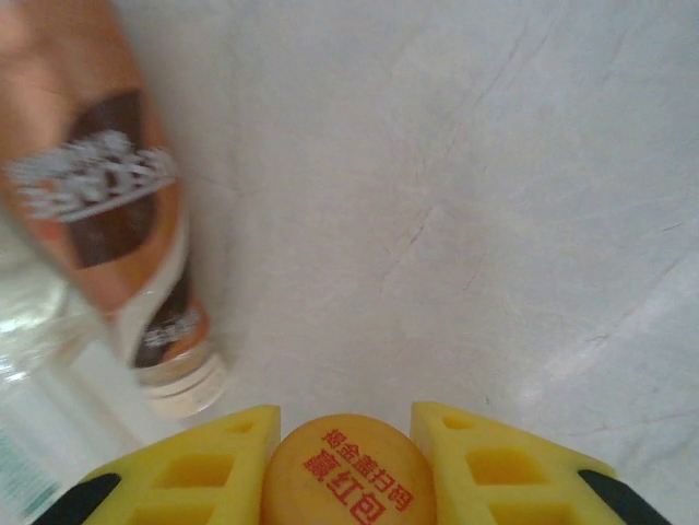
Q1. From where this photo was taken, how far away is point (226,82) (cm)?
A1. From where the picture was taken, point (226,82) is about 16.4cm away.

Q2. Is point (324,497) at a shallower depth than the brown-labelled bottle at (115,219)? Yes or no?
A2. Yes

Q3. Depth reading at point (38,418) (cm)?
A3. In this image, the depth of point (38,418) is roughly 16.6cm.

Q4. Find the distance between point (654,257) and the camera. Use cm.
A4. The distance from the camera to point (654,257) is 14.9cm.

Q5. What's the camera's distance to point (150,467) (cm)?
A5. Point (150,467) lies at roughly 6.4cm from the camera.

